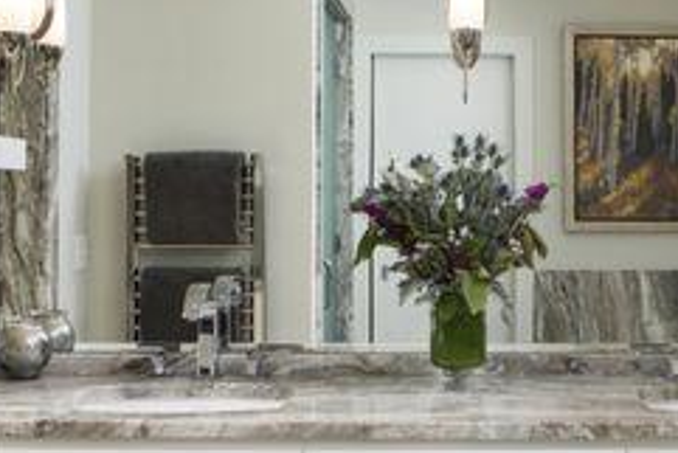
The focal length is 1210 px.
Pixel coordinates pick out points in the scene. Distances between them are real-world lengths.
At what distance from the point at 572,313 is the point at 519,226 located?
0.82 ft

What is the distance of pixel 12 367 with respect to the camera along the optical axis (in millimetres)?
2667

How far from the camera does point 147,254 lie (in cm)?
275

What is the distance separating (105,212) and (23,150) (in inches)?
8.8

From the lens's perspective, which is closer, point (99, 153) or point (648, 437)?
point (648, 437)

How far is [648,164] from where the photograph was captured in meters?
2.58

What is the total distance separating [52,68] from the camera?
277cm

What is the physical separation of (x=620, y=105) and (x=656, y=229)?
0.28 m

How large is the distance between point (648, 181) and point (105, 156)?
3.92ft

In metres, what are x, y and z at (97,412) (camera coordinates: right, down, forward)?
(-0.43, 0.33, 2.21)

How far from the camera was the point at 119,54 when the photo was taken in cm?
276

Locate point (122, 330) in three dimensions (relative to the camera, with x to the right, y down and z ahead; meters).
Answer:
(-0.48, 0.23, 2.76)

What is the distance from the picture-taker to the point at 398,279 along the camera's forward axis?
2.61 m

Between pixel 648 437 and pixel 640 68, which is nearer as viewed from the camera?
pixel 648 437

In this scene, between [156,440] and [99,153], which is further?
[99,153]

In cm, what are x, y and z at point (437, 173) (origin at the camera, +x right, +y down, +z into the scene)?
(21, -11, 258)

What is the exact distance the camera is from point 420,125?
2.61 meters

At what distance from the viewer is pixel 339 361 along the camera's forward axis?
265 centimetres

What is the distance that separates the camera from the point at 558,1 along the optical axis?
261 centimetres

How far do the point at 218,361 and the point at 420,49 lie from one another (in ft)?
2.65

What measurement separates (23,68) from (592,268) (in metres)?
1.33
